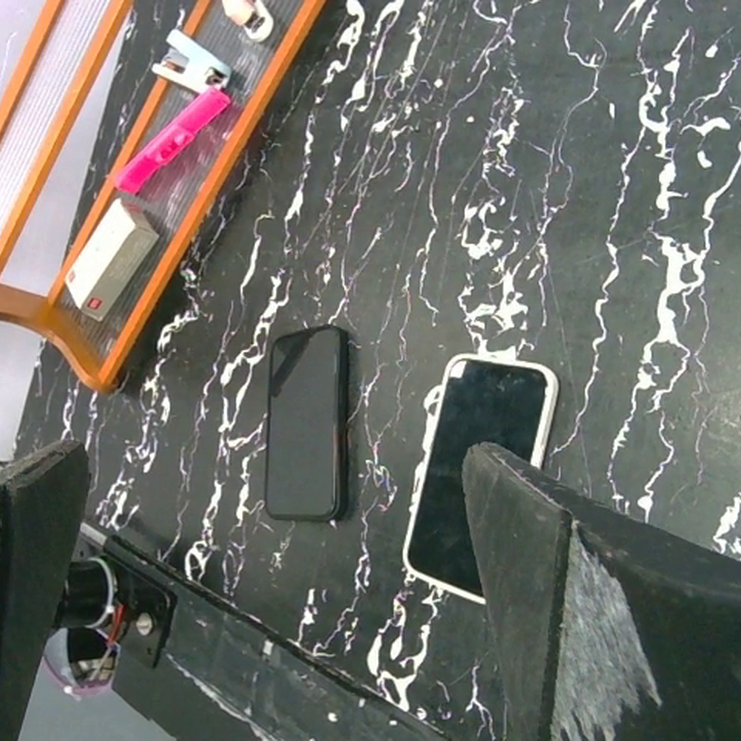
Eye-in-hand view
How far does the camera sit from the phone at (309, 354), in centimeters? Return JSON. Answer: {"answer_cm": 53.5}
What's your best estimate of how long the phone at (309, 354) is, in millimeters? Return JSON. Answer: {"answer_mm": 149}
